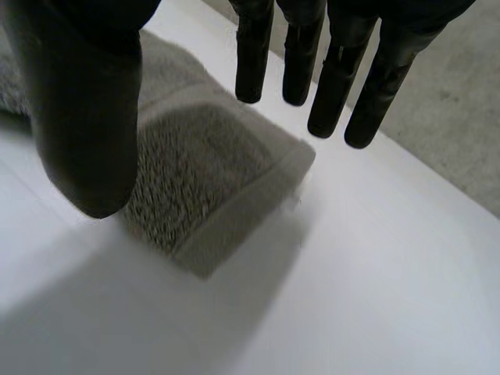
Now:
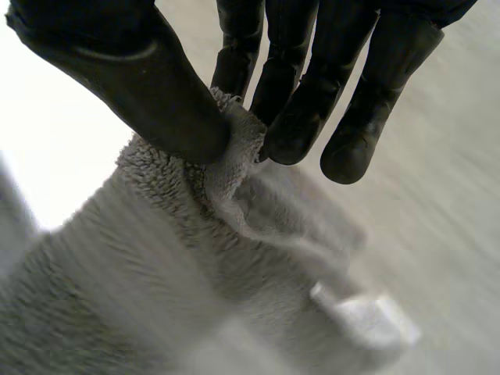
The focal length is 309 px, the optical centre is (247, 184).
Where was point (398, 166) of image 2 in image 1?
out of view
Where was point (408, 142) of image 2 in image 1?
out of view
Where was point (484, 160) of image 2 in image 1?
out of view
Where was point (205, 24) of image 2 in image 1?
out of view
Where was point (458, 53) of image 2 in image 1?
out of view
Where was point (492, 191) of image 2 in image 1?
out of view
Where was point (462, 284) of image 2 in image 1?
out of view
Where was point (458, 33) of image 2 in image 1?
out of view
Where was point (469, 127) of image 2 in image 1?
out of view
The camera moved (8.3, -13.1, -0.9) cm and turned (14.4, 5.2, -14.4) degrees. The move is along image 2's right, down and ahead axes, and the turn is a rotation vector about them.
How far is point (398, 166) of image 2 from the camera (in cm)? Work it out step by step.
In image 1: out of view, so can't triangulate
Depth by eye ≈ 52.1 cm
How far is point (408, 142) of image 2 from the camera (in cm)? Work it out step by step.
In image 1: out of view, so can't triangulate
Depth by eye ≈ 51.5 cm
